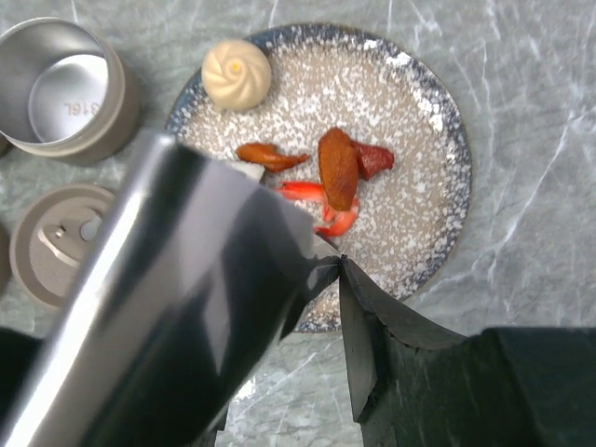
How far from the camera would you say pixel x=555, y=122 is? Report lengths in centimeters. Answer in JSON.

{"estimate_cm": 33.7}

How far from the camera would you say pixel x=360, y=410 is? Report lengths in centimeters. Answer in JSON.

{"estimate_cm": 8.8}

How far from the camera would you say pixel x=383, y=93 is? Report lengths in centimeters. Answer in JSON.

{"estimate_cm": 33.4}

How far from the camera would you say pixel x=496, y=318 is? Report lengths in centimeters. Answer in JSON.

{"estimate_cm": 32.0}

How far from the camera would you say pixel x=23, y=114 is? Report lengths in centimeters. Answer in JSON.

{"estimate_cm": 32.5}

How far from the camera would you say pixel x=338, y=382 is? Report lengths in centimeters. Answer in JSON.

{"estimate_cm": 31.8}

